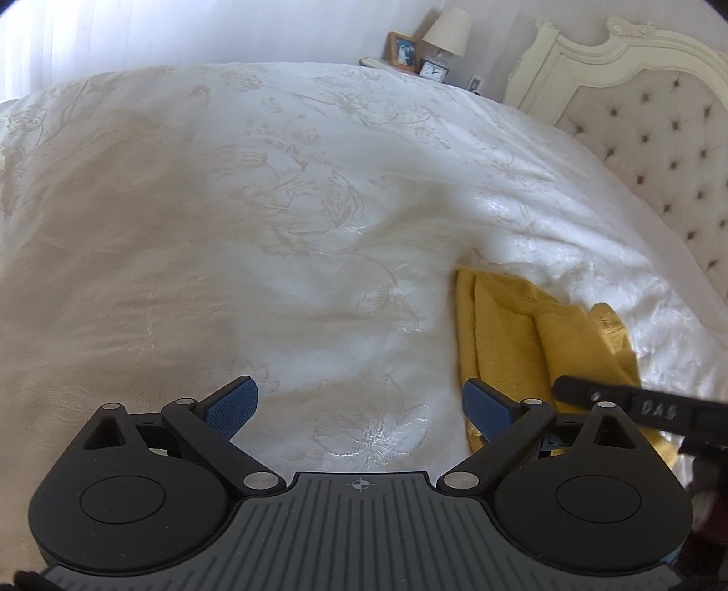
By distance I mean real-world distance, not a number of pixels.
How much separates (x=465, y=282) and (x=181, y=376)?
8.53 inches

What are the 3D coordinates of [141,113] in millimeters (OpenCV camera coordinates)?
(-216, -188, 244)

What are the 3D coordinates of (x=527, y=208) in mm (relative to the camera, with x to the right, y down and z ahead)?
(228, -129, 411)

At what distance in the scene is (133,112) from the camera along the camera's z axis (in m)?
0.239

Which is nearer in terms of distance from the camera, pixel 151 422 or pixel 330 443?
pixel 151 422

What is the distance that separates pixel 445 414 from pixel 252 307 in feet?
0.428

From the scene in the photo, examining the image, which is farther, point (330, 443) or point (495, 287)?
point (495, 287)

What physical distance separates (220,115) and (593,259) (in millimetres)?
521

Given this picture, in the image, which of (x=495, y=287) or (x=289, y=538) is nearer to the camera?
(x=289, y=538)

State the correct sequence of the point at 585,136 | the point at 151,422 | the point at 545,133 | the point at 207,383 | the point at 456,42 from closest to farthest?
the point at 151,422, the point at 207,383, the point at 545,133, the point at 585,136, the point at 456,42

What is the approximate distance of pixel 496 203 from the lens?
37.8 cm

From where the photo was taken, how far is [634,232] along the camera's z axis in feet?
2.083

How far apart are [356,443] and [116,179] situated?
9.98 inches

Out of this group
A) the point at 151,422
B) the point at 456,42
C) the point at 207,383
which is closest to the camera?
the point at 151,422

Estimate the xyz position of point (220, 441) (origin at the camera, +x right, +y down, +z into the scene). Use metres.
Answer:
(-0.034, 0.034, 0.073)

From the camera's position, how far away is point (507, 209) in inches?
15.12

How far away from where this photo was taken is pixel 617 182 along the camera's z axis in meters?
0.780

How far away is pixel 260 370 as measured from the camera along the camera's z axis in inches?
6.59

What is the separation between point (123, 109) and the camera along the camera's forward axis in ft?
0.771

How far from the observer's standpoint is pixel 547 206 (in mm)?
456

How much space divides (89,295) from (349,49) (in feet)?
4.891

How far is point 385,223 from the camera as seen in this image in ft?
0.910

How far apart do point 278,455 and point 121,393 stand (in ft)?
0.269
